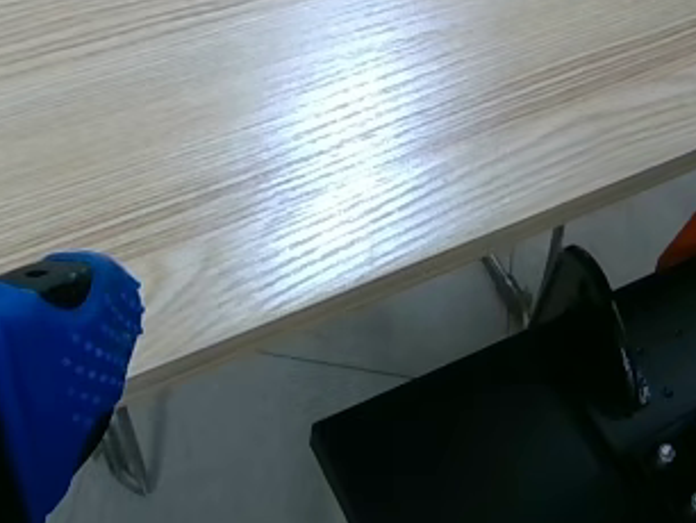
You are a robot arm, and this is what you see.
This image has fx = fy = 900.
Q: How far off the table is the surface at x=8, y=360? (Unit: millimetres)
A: It's 156 mm up.
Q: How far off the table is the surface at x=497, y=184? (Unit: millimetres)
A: Its height is 0 mm.
